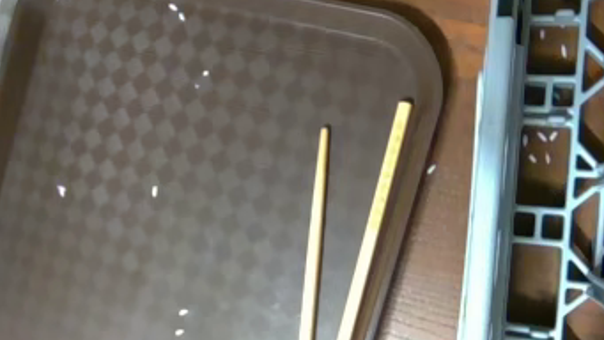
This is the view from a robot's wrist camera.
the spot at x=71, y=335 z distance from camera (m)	0.39
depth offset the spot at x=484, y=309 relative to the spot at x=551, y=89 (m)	-0.07
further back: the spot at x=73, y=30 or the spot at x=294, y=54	spot at x=73, y=30
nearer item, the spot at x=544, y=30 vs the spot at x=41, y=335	spot at x=544, y=30
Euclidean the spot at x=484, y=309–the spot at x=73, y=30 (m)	0.33
